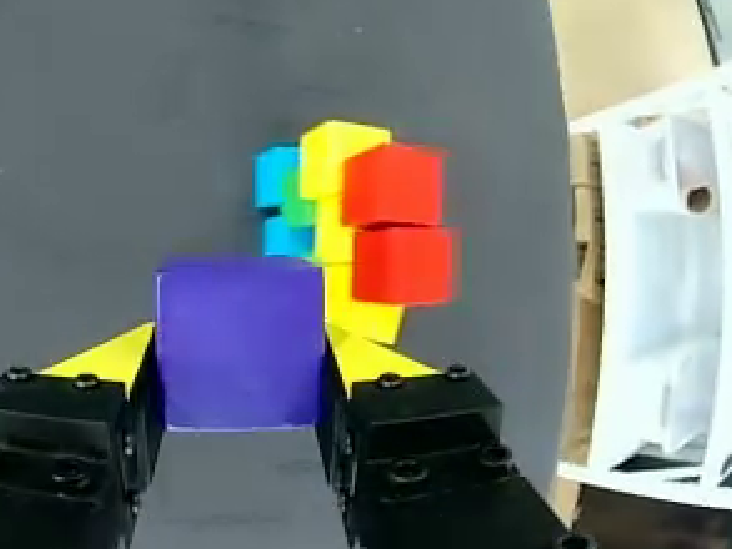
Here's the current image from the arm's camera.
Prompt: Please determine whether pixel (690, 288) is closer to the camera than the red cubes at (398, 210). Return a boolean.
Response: False

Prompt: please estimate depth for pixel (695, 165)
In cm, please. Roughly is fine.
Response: About 126cm.

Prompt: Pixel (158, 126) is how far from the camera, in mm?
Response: About 257mm.

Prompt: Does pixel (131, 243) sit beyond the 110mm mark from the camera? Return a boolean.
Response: True

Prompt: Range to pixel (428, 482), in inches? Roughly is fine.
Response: About 3in.

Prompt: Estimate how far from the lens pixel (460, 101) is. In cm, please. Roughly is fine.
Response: About 36cm.

